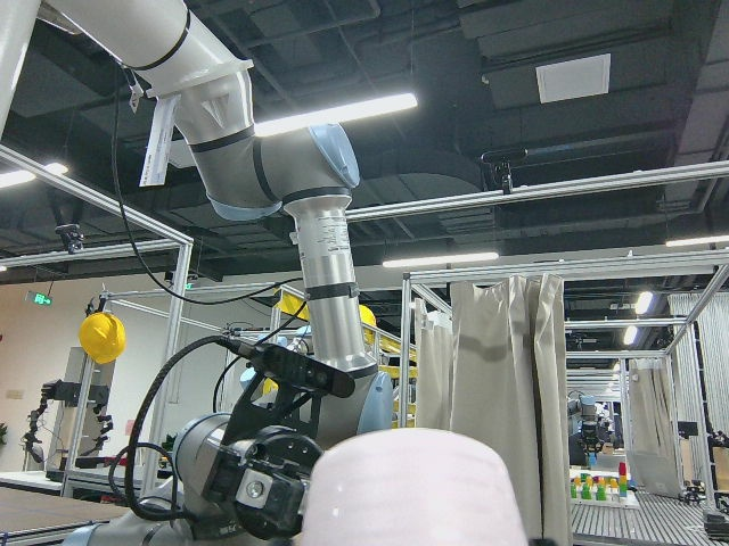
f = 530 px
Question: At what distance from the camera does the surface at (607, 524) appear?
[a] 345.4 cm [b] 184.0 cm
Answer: b

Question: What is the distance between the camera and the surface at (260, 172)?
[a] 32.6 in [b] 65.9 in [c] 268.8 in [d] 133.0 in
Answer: a

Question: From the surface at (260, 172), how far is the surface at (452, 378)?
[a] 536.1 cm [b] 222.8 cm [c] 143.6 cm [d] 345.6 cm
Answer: c

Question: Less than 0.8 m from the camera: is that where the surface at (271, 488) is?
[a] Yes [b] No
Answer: a

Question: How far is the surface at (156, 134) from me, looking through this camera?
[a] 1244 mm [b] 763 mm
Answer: b

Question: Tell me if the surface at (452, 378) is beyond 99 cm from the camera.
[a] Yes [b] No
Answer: a

